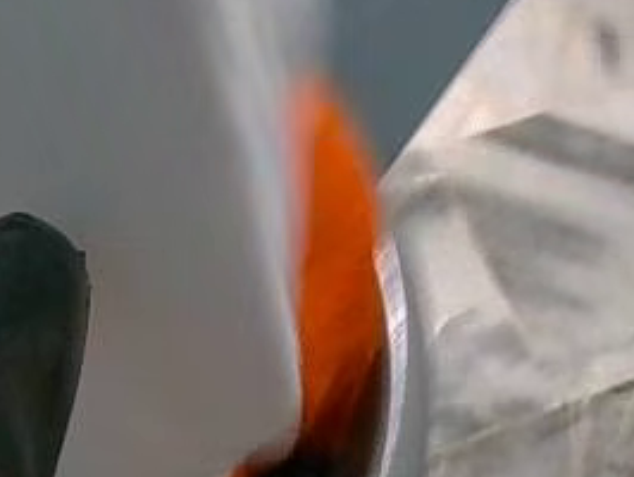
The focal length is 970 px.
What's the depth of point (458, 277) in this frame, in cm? Approx. 107.8cm
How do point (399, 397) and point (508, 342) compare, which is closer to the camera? Point (399, 397)
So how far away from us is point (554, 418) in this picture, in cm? Approx. 100.1cm
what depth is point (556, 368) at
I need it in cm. Approx. 104.1cm
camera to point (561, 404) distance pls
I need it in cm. Approx. 101.4cm
